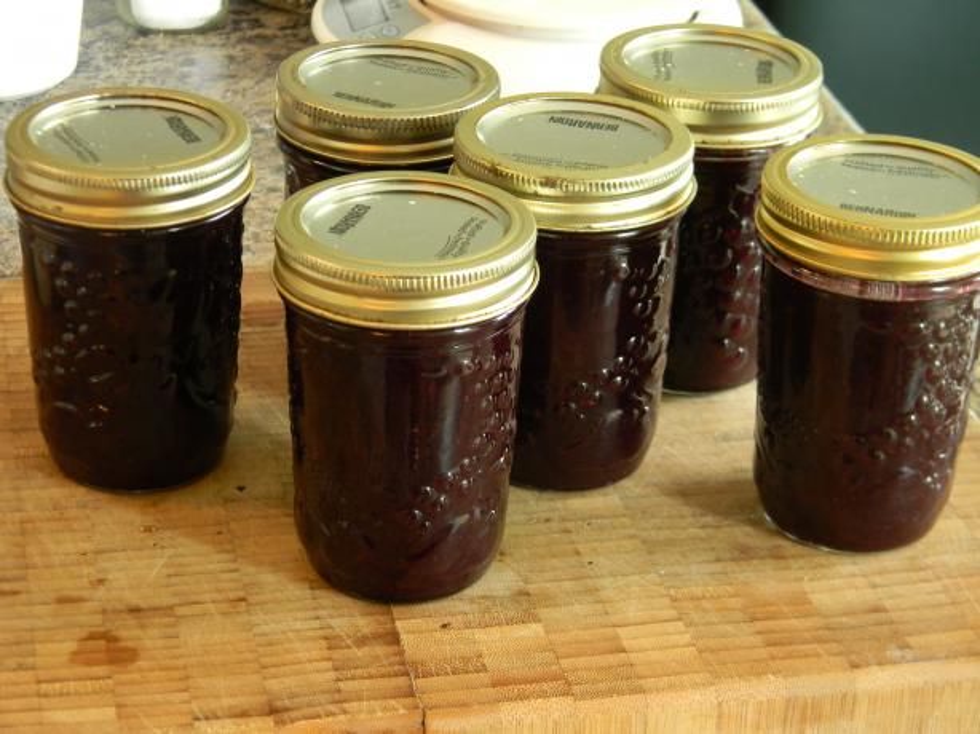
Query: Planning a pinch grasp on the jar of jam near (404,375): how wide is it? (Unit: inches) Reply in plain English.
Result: To grasp the jar of jam near (404,375), the gripper must open about 2.5 inches.
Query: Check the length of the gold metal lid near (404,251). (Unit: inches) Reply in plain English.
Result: The object referred to as the gold metal lid near (404,251) is roughly 2.7 inches long.
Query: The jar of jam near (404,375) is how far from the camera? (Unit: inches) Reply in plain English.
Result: From the viewpoint of this photo, the jar of jam near (404,375) is 27.9 inches away.
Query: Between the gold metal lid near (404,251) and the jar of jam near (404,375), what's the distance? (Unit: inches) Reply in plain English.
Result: Measured point to point, the gold metal lid near (404,251) and the jar of jam near (404,375) are 1.4 inches apart.
